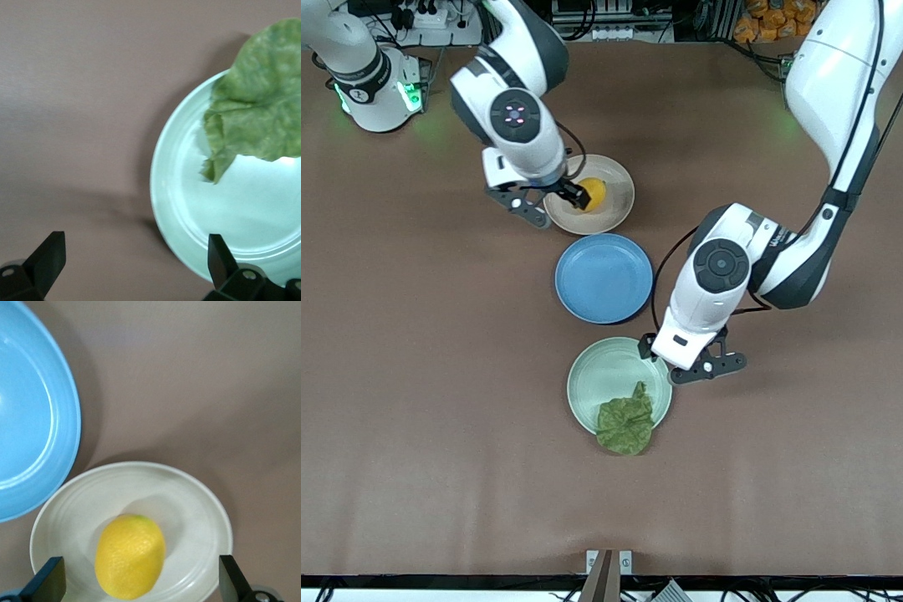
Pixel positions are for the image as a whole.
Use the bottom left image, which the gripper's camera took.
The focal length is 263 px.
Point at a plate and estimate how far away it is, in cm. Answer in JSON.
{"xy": [212, 525], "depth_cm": 25.8}
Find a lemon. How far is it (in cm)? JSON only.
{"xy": [130, 557], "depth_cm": 21.3}
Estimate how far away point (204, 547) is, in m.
0.269
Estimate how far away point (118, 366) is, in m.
0.222
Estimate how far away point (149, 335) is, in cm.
21.6
